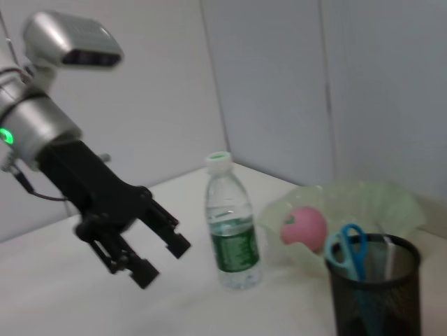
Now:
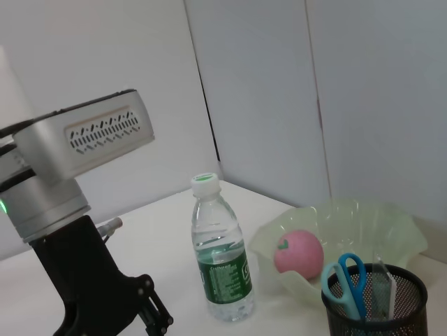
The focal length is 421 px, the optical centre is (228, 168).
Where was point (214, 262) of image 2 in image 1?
[225, 234]
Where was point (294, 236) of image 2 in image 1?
[300, 213]
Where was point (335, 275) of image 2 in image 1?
[338, 243]
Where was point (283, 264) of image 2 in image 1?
[289, 237]
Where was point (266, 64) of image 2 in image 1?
[275, 47]
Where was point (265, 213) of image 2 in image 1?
[272, 192]
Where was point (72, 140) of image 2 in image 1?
moved
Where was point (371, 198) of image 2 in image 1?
[374, 177]
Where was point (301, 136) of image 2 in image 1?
[308, 118]
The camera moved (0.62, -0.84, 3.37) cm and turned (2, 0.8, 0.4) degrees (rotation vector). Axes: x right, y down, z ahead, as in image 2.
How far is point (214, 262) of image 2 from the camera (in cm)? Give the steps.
Match in image 1: (225, 234)
Lens distortion: small
With the camera's turn undone = (225, 234) rotated by (-2, -0.8, -0.4) degrees = (220, 249)
Disparity in y = 249 - 262 = -13 px
Pixels from centre = 249 - 168 = 81 px
Depth = (focal length * move down - pixels from centre * move ahead) / disparity = (421 * (-0.84) - 81 * 3.37) / (-13) = (-353.64 - 272.97) / (-13) = -626.61 / (-13) = 48.2 cm
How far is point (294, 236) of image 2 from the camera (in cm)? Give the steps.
Match in image 1: (300, 213)
Lens distortion: small
With the camera's turn undone = (300, 213) rotated by (-2, -0.8, -0.4) degrees = (295, 227)
Disparity in y = 227 - 236 = -9 px, too small to triangulate
Depth ~ 55.4 cm
